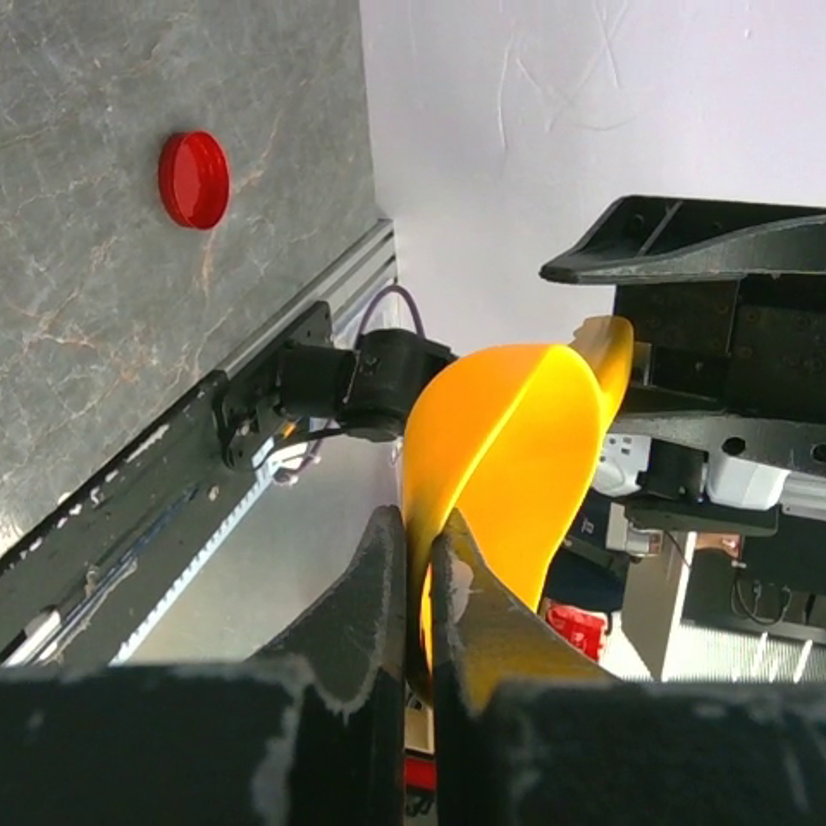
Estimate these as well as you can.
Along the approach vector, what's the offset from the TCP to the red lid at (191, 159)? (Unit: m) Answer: 0.364 metres
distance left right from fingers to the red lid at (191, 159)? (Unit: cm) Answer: 15.3 centimetres to the left
